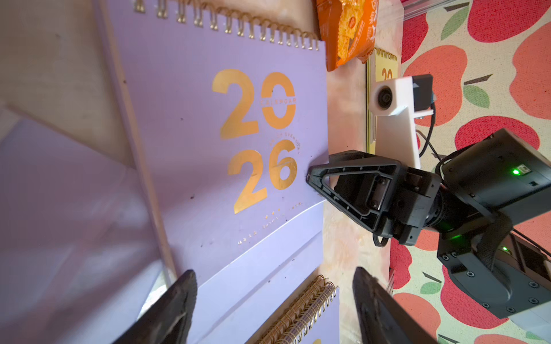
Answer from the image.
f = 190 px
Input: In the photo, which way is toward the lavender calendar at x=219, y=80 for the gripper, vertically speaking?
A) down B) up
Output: B) up
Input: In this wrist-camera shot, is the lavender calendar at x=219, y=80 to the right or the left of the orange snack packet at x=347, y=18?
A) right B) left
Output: B) left
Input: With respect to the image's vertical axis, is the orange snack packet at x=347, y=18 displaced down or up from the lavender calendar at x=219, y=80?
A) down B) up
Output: B) up
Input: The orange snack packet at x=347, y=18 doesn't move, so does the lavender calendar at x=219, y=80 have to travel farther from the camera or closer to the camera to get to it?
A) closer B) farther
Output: B) farther
